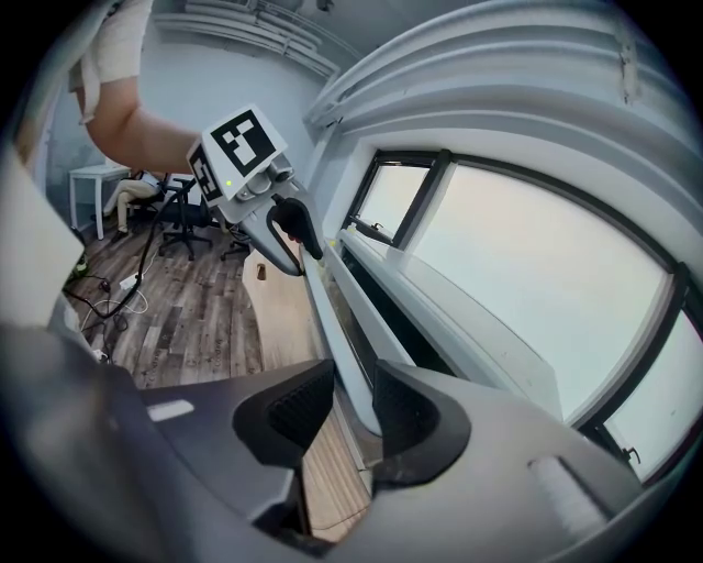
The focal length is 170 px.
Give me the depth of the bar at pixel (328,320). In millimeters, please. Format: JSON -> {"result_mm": 139}
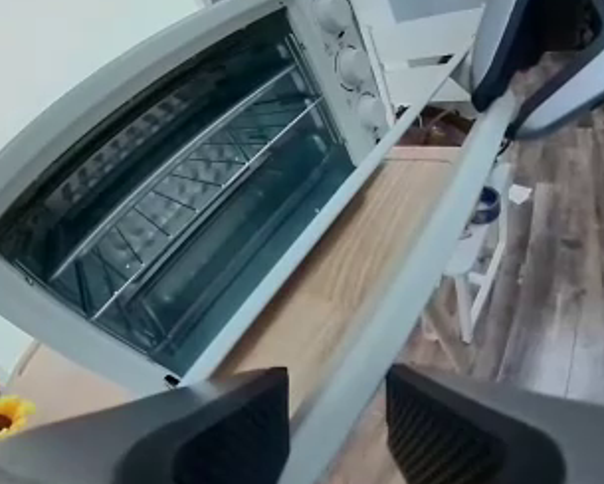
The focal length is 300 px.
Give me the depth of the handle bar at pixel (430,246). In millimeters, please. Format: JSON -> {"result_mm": 115}
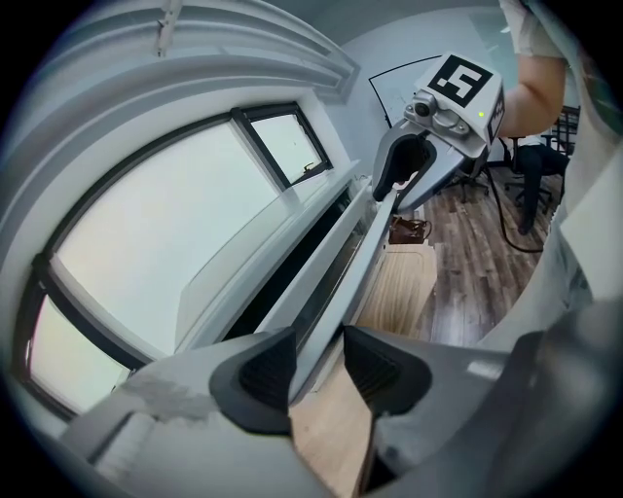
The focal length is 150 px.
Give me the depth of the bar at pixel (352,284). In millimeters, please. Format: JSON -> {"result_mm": 106}
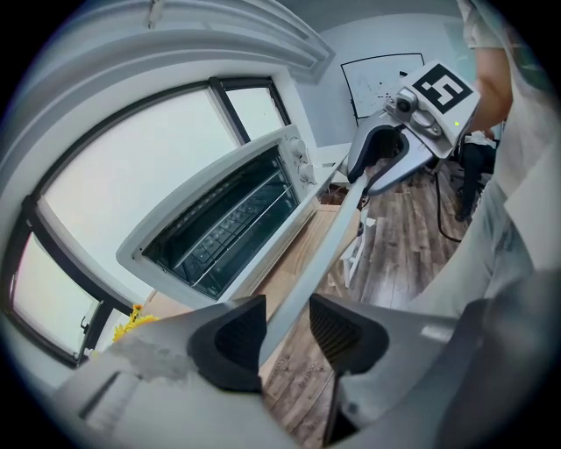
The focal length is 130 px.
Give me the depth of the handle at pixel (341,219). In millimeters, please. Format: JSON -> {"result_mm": 131}
